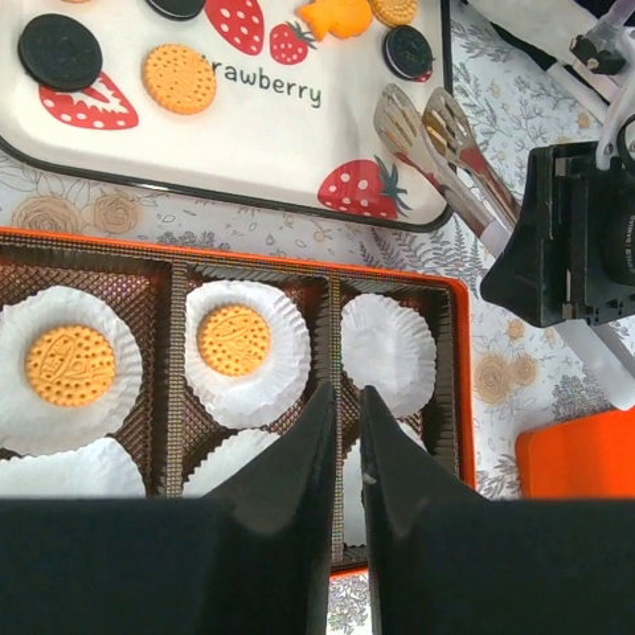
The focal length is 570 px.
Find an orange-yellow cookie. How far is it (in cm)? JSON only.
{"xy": [69, 363], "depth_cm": 33.0}
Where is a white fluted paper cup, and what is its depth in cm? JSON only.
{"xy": [27, 426], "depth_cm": 31.9}
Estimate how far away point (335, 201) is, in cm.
44.7
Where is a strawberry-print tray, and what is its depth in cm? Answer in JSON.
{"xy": [279, 151], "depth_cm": 42.9}
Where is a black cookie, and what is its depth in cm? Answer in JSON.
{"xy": [57, 45], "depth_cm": 35.1}
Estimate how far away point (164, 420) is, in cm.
32.9
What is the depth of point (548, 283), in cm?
32.1
